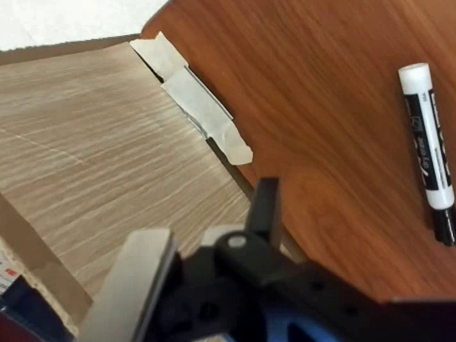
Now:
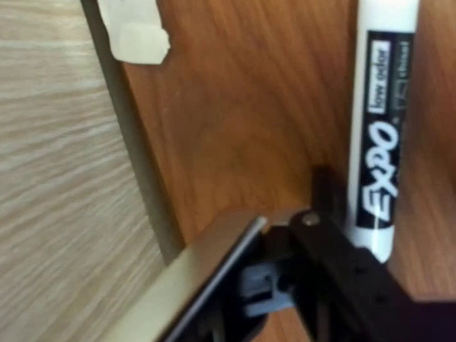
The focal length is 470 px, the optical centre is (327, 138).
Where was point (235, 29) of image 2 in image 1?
[278, 132]
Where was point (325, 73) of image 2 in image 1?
[325, 136]
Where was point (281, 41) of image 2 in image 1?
[300, 129]
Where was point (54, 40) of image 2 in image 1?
[206, 168]
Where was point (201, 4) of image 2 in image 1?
[259, 127]
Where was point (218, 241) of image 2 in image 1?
on the gripper
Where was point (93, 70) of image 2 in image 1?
[225, 174]
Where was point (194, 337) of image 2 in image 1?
on the gripper
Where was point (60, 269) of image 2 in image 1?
hidden
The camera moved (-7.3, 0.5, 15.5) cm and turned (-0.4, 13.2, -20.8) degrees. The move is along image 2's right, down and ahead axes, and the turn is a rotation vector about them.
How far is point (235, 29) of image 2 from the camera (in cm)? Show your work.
In image 1: (278, 132)
Lens distortion: small
Without the rotation = (278, 132) rotated by (0.4, -13.2, 20.8) degrees = (173, 90)
Shift in x = 173 - 235 = -62 px
Pixels from centre = 173 - 327 = -154 px
Depth = (focal length * move right - pixels from centre * move ahead) / shift = (470 * (-7.3) - (-154) * 15.5) / (-62) = (-3431 - (-2387)) / (-62) = -1044 / (-62) = 16.8 cm
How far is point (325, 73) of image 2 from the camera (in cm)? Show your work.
In image 1: (325, 136)
Lens distortion: small
Without the rotation = (325, 136) rotated by (0.4, -13.2, 20.8) degrees = (219, 112)
Shift in x = 219 - 325 = -106 px
Pixels from centre = 219 - 327 = -108 px
Depth = (focal length * move right - pixels from centre * move ahead) / shift = (470 * (-7.3) - (-108) * 15.5) / (-106) = (-3431 - (-1674)) / (-106) = -1757 / (-106) = 16.6 cm
